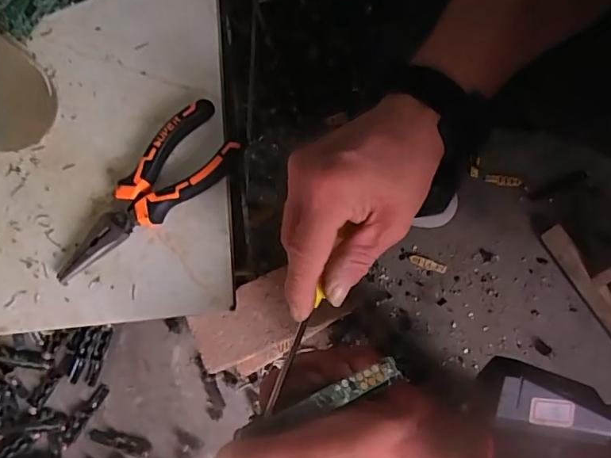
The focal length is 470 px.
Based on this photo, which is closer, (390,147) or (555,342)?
(390,147)

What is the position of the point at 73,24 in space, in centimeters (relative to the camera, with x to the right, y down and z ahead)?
(-17.6, -15.7, 40.1)

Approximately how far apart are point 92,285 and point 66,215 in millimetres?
56

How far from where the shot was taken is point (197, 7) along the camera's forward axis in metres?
0.395

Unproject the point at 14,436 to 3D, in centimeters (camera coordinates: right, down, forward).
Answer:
(-42.9, 31.2, 75.1)

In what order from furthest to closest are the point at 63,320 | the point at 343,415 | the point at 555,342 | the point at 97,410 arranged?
the point at 97,410 → the point at 555,342 → the point at 63,320 → the point at 343,415

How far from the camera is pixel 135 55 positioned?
391 mm

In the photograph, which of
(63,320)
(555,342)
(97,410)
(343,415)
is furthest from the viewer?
(97,410)

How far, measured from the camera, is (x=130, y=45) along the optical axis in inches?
15.46

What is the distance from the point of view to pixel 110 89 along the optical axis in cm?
38.8

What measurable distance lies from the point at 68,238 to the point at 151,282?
0.232 ft

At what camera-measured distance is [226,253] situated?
1.140 ft

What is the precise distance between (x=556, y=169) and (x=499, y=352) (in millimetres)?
301

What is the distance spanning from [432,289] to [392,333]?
9.4 centimetres

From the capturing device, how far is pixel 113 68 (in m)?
0.392

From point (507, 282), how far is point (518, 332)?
0.079 metres

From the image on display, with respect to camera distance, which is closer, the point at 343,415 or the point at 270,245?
the point at 343,415

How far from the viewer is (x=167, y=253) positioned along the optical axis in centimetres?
35.2

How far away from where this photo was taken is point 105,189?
36.9 cm

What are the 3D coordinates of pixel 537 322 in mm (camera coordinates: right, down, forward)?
(359, 145, 689)

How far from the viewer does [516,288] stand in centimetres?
70.8

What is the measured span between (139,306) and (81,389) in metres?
0.524

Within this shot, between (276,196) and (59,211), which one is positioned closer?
(59,211)
